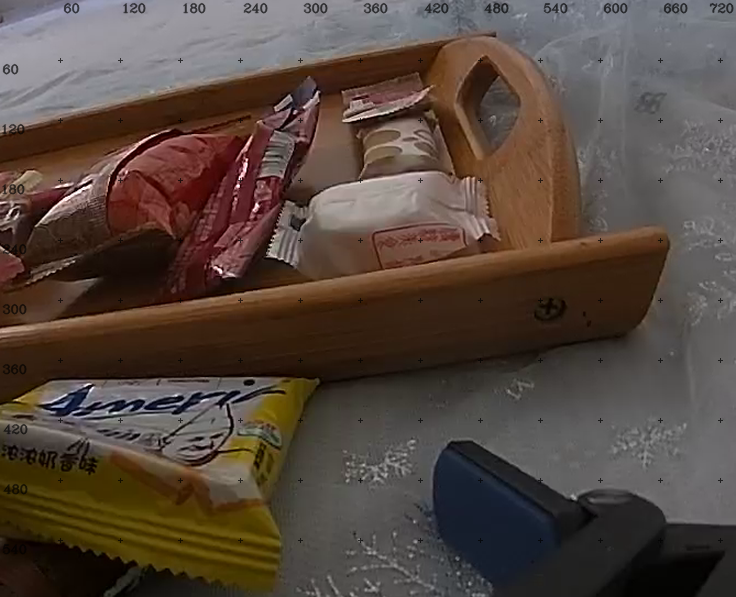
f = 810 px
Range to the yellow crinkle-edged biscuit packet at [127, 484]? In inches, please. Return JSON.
{"result_in": 4.8}

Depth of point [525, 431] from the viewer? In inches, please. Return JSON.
{"result_in": 6.8}

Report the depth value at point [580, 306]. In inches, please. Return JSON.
{"result_in": 7.6}

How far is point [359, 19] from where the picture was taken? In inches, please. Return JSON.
{"result_in": 21.6}

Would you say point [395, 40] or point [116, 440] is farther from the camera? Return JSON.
{"result": "point [395, 40]"}

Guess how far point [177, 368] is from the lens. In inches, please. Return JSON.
{"result_in": 7.9}

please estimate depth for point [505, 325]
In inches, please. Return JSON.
{"result_in": 7.7}

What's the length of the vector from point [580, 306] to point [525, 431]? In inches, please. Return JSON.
{"result_in": 1.5}

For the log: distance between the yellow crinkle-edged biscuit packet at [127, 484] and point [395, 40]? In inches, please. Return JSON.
{"result_in": 16.7}

